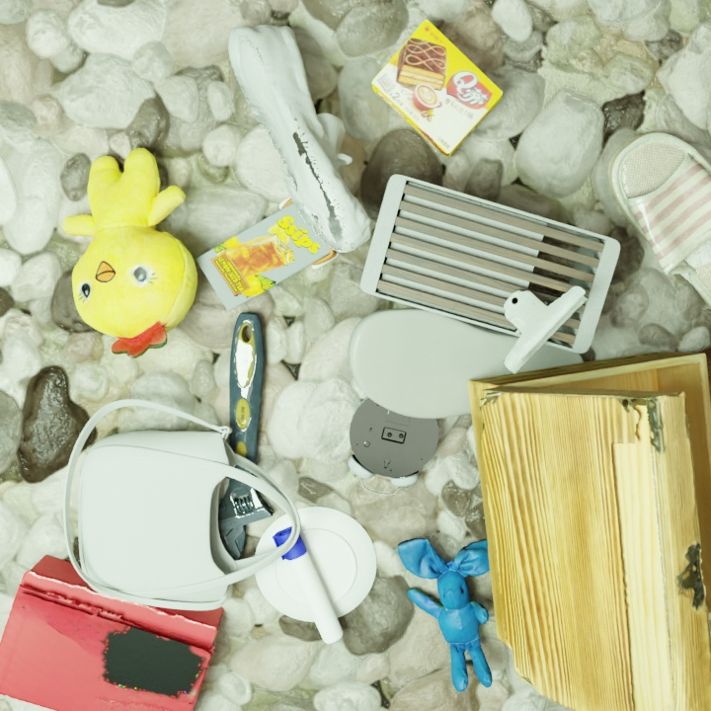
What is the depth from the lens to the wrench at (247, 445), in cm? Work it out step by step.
Opposite edges: (254, 313), (237, 559)
Real size across the line of sight ≈ 26.4 cm
Apparent size = √((254 - 237)² + (559 - 313)²) = 247 px
Focal length ≈ 910 px
Depth = focal length × real size / apparent size = 910 × 26.4 / 247 = 97.3 cm
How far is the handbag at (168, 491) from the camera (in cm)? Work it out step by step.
Opposite edges: (63, 522), (301, 522)
Real size across the line of sight ≈ 24.5 cm
Apparent size = 301 - 63 = 238 px
Depth = focal length × real size / apparent size = 910 × 24.5 / 238 = 93.7 cm
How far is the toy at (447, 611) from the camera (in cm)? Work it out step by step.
Opposite edges: (460, 549), (463, 691)
Real size across the line of sight ≈ 15.6 cm
Apparent size = √((463 - 460)² + (691 - 549)²) = 142 px
Depth = focal length × real size / apparent size = 910 × 15.6 / 142 = 100.0 cm
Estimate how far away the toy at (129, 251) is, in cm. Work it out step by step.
Opposite edges: (106, 156), (137, 356)
Real size across the line of sight ≈ 20.1 cm
Apparent size = √((137 - 106)² + (356 - 156)²) = 202 px
Depth = focal length × real size / apparent size = 910 × 20.1 / 202 = 90.5 cm
